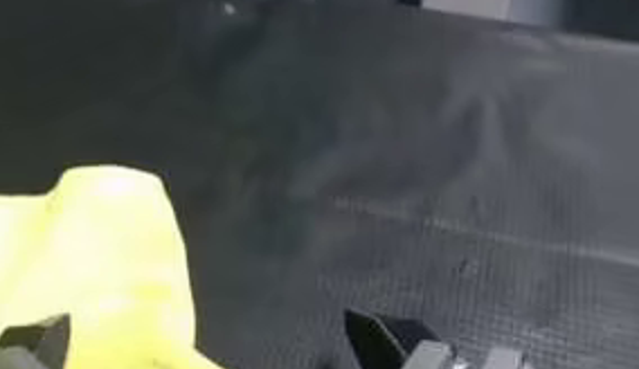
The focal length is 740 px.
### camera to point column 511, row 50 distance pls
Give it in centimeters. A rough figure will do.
35

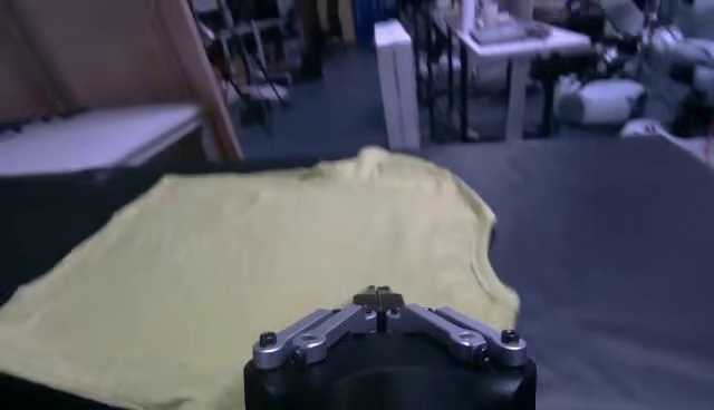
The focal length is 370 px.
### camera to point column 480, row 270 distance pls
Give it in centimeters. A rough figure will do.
40

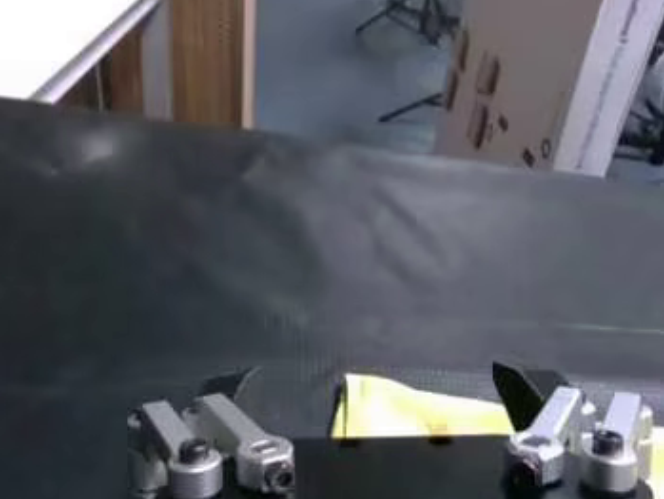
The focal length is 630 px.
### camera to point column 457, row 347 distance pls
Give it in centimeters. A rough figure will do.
28

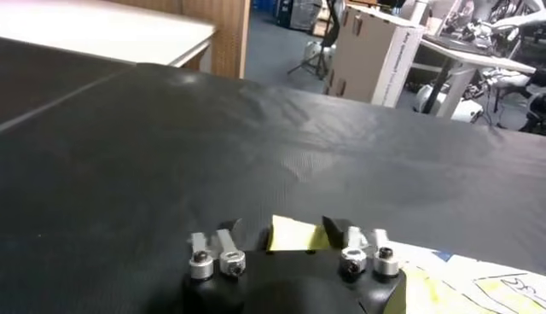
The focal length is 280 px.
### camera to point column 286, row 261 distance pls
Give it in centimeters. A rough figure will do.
16

